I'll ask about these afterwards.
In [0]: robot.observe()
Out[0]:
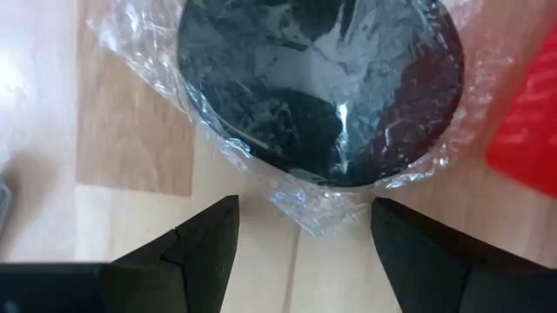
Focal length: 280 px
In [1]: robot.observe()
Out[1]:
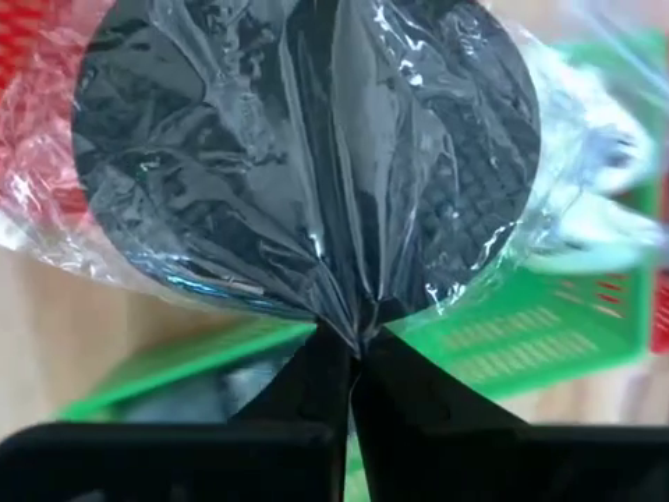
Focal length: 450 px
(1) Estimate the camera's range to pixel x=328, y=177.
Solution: Approx. 10.7 cm.
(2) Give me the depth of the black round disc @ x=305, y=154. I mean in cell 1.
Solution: Approx. 10.8 cm.
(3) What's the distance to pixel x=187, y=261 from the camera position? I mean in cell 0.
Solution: Approx. 6.1 cm.
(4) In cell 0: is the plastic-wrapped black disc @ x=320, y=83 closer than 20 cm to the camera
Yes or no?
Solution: Yes.
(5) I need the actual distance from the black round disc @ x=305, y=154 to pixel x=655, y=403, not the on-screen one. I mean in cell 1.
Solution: Approx. 35.0 cm.
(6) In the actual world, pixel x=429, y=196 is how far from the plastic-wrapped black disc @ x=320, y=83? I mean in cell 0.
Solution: Approx. 5.8 cm.
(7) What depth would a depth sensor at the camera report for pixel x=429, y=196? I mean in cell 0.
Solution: Approx. 10.4 cm.
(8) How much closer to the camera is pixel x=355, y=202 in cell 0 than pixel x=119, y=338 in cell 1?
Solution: 11.4 cm.
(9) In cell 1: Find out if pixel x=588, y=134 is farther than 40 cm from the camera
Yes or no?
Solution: No.
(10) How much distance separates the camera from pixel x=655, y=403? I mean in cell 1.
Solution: Approx. 33.2 cm.
